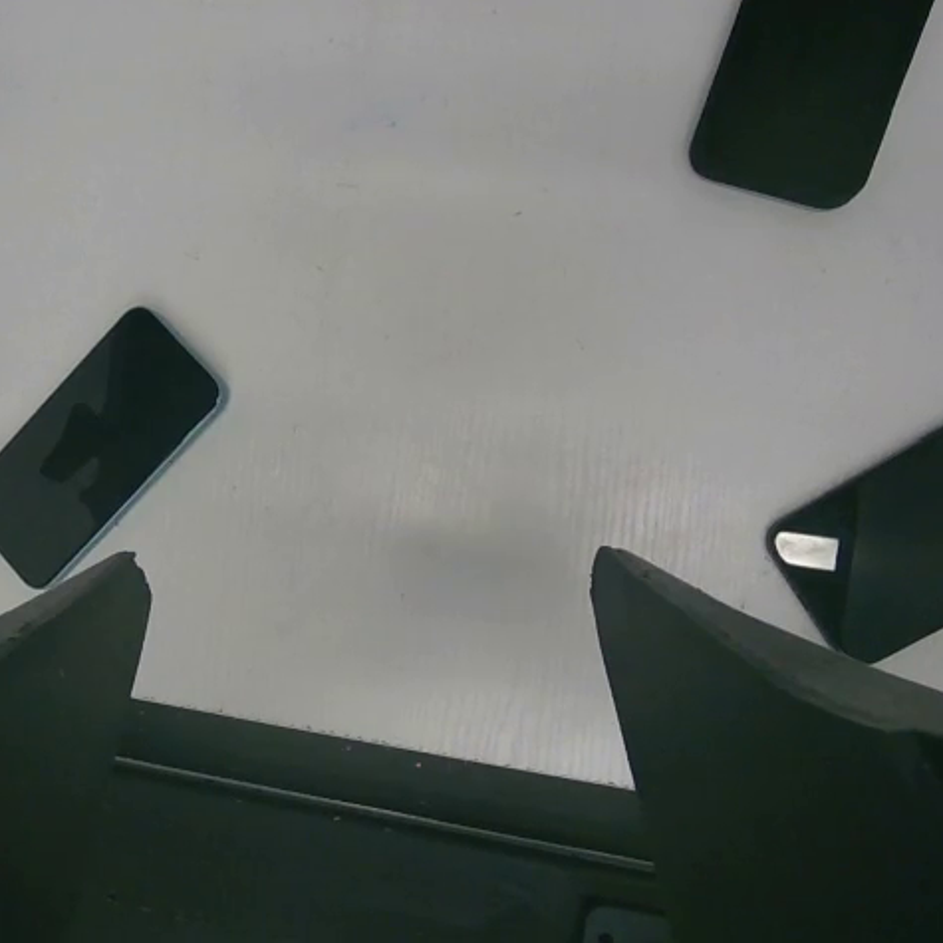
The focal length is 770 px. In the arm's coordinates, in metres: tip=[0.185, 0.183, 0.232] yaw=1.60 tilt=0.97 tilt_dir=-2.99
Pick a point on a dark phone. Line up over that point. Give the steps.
Dark phone: pixel (892, 556)
Going straight down, the gripper lands at: (451, 539)
Error right in the image ≈ 0.192 m
Error up in the image ≈ -0.008 m
Image right, in the arm's axes = (cos(yaw), sin(yaw)) = (cos(1.60), sin(1.60)) = (-0.029, 1.000)
Image up, in the arm's axes = (-sin(yaw), cos(yaw)) = (-1.000, -0.029)
Move = error right × image right + error up × image up = 0.192 × (-0.029, 1.000) + (-0.008) × (-1.000, -0.029) = (0.002, 0.192) m
Target = tip + move = (0.185, 0.183) + (0.002, 0.192) = (0.187, 0.375) m
Distance to move = √(0.002² + 0.192²) = 0.192 m
Already lined up (within 0.02 m)? 0.192 ≥ 0.02, so no
